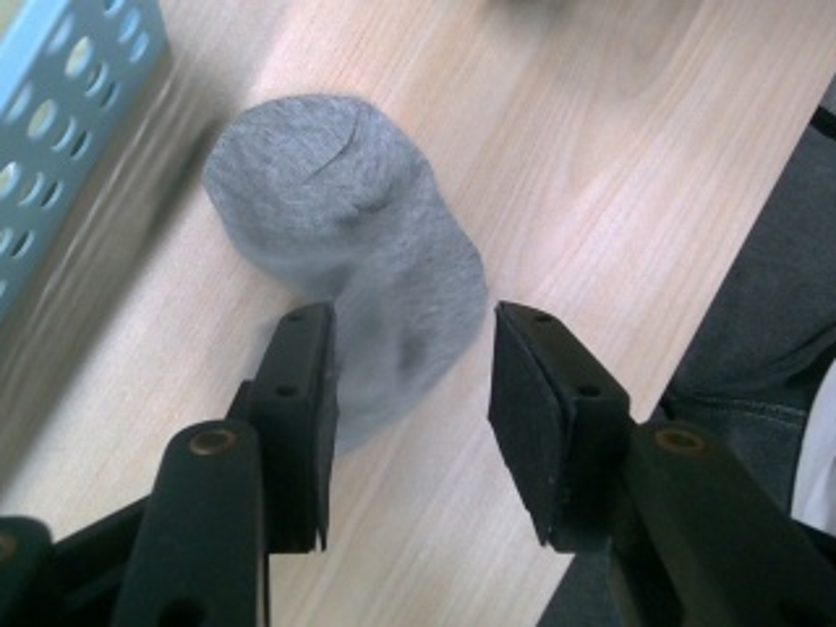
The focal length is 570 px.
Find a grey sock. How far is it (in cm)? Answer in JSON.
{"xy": [338, 220], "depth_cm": 17.6}
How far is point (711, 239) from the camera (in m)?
0.211
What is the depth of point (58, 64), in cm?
11.0
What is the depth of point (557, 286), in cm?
20.1
